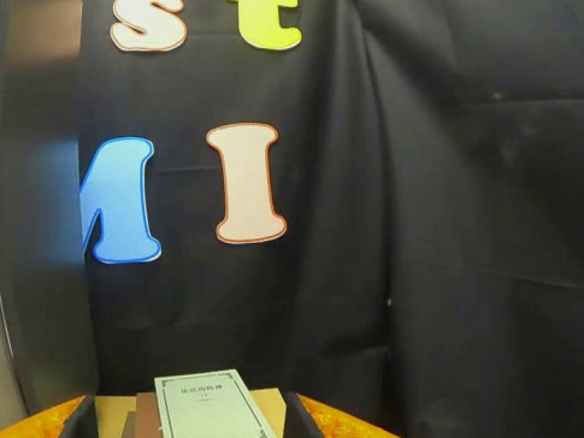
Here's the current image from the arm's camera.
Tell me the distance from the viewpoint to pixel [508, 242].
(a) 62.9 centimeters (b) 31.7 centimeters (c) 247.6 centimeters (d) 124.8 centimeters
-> a
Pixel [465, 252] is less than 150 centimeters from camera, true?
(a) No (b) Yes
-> b
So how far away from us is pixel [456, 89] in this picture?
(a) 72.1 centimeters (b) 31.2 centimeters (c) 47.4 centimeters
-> a
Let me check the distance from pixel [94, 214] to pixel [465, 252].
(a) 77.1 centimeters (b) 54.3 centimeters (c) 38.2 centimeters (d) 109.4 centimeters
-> a
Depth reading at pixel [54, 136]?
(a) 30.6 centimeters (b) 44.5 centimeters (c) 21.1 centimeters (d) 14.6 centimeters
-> b
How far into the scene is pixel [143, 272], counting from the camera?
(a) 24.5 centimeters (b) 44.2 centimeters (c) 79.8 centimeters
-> c
